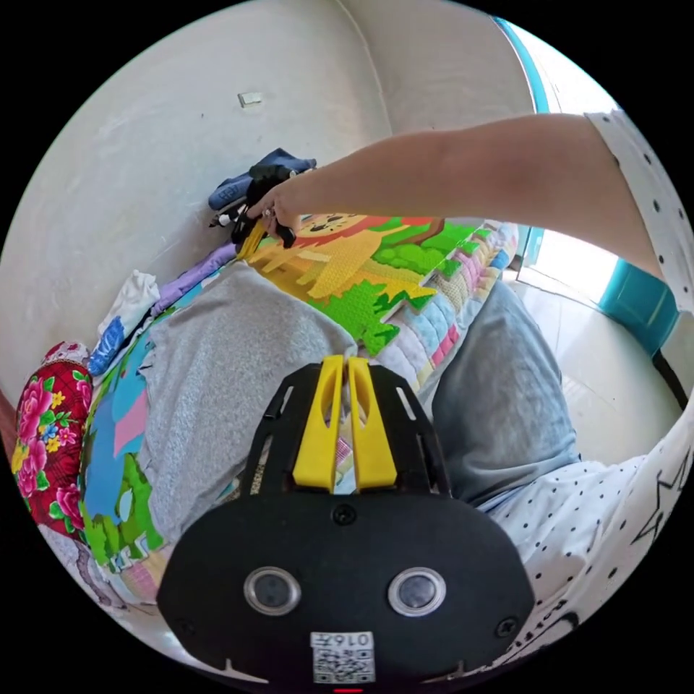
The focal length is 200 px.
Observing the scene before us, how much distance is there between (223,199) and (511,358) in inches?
39.59

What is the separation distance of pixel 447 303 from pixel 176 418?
0.448 meters

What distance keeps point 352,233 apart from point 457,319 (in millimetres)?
322

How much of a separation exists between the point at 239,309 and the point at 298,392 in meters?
0.297

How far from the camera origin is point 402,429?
0.076 m

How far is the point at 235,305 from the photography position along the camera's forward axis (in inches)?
12.93

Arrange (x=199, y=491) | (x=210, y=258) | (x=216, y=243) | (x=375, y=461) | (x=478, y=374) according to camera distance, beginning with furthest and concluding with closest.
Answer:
(x=216, y=243)
(x=210, y=258)
(x=478, y=374)
(x=199, y=491)
(x=375, y=461)

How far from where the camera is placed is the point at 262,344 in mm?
251

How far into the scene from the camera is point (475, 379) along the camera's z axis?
1.189 feet

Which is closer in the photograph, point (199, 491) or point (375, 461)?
point (375, 461)

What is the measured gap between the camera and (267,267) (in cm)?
46.6

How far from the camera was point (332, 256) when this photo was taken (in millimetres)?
395

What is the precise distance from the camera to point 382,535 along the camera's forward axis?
4.0 centimetres

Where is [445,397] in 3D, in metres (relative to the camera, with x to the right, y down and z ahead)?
(0.212, 0.098, 0.422)

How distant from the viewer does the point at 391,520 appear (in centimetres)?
4.4

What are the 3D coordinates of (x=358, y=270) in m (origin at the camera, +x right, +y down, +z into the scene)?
(0.012, -0.145, 0.338)

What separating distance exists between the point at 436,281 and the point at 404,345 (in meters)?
0.122

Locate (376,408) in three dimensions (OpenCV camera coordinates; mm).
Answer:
(11, 23, 86)

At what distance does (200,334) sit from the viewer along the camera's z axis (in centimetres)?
31.7

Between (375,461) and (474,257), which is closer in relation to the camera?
(375,461)

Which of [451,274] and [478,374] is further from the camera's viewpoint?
[478,374]

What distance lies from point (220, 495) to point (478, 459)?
0.419 metres

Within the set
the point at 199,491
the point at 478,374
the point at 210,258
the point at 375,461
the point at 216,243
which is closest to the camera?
the point at 375,461
